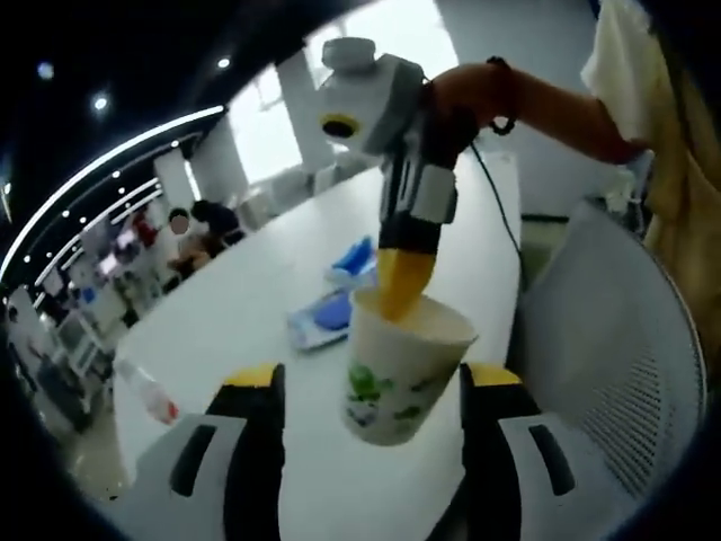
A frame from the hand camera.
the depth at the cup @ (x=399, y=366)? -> 0.09 m.
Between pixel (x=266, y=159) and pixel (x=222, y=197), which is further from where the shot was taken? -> Pixel (x=222, y=197).
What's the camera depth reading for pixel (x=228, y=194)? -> 4.51 m.
